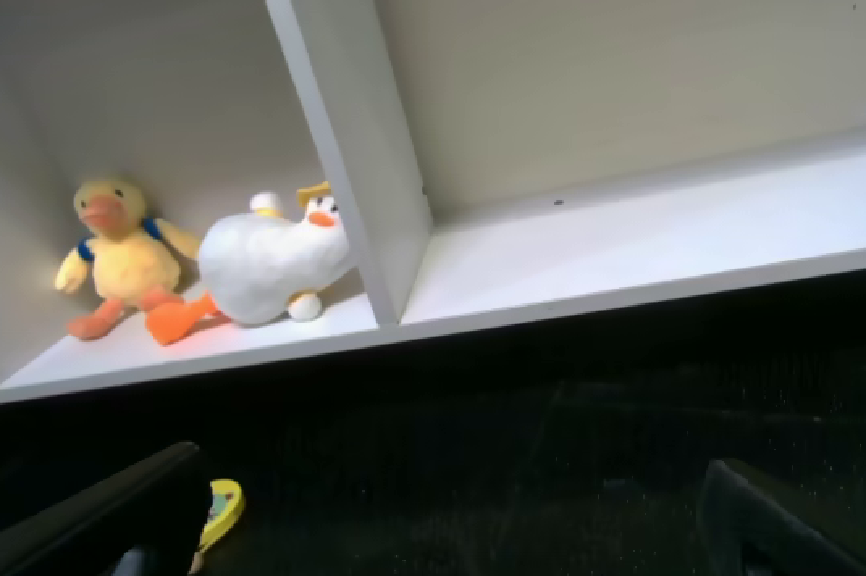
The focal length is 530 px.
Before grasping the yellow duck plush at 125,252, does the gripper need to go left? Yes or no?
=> Yes.
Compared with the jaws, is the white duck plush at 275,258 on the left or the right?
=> The side of the gripper that the white duck plush at 275,258 is on is the left.
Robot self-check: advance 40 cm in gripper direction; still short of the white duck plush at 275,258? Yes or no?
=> No.
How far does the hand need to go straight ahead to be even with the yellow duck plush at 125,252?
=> Along the gripper's pointing direction, the yellow duck plush at 125,252 lies ahead of the fingertips by 31.8 cm.
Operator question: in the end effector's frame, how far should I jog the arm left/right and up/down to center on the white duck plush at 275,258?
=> The sideways and vertical offset from the gripper's axis to the white duck plush at 275,258 is 12.4 cm left and 6.7 cm down.
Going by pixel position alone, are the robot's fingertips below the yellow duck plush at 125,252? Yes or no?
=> Yes.
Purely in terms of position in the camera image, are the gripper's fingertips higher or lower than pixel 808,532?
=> The gripper's fingertips are higher in the camera image.
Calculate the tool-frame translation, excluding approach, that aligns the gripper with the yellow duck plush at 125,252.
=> The in-plane displacement from the gripper axis to the yellow duck plush at 125,252 amounts to 28.1 cm left and 10.0 cm down.
